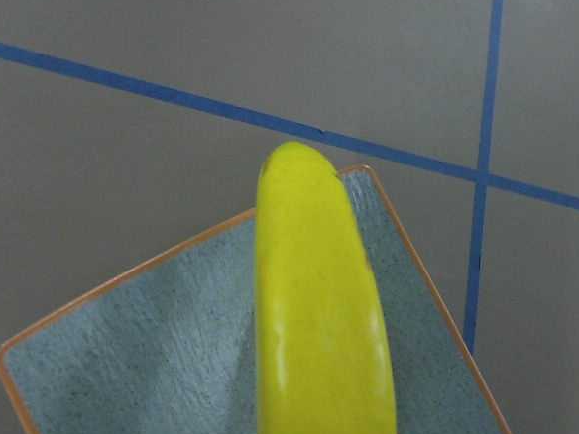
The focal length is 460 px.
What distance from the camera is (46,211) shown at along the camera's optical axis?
0.270m

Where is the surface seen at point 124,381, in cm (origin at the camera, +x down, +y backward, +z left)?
(8.1, -22.7, 8.1)

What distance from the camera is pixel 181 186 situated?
0.293 metres

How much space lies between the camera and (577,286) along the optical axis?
1.205 ft

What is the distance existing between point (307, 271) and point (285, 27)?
0.230 m

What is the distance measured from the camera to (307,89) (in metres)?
0.325

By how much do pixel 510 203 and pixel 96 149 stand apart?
0.303m

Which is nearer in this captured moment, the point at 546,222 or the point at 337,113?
the point at 337,113

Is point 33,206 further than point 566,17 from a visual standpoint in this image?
No

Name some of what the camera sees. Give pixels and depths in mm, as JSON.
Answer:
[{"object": "plate", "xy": [150, 367], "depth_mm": 231}]

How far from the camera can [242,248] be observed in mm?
245

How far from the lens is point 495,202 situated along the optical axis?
0.356 meters

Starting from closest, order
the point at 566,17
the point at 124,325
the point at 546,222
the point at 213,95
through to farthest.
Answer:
the point at 124,325 < the point at 213,95 < the point at 546,222 < the point at 566,17

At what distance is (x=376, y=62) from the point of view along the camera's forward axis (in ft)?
1.123

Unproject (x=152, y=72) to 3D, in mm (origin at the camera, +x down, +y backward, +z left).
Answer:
(-94, -297, 89)

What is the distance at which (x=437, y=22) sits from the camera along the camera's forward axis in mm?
362

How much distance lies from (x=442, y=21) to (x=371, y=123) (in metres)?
0.110

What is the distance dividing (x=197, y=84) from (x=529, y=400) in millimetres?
330
